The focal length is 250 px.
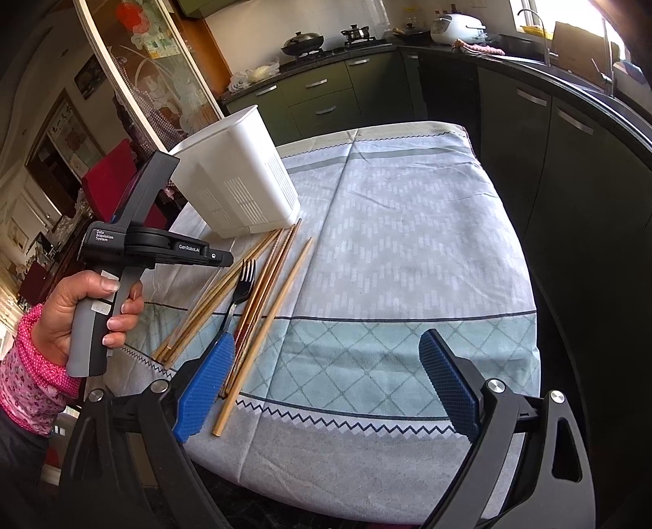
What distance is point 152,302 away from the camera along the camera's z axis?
343mm

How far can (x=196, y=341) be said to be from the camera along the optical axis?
0.872 feet

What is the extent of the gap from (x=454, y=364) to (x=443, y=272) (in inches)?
6.10

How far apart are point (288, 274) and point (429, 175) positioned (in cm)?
23.0

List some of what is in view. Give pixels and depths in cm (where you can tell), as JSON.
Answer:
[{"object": "red chair", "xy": [106, 179]}, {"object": "patterned blue-and-white tablecloth", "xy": [408, 244], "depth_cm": 25.1}, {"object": "holder", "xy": [241, 183], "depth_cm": 26.8}, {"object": "chopsticks", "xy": [281, 293], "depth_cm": 26.3}, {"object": "fork", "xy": [241, 293], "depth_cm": 28.3}]

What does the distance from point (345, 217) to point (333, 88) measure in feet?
5.196

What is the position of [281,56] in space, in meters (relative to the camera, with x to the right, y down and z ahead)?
(-0.343, -1.731, 1.474)

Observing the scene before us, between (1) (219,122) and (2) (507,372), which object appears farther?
(1) (219,122)

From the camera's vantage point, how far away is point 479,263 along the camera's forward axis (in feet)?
0.689

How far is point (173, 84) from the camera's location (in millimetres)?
874

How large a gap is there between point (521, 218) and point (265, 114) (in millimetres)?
1663

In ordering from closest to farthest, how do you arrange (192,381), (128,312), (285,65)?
(192,381) → (128,312) → (285,65)

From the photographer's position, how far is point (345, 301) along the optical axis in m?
0.236

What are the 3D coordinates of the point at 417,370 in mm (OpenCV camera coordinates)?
(73, 80, 176)

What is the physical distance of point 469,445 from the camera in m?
0.125

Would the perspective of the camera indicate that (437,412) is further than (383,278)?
No

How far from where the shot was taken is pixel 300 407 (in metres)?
0.186

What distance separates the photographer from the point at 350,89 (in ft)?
4.574
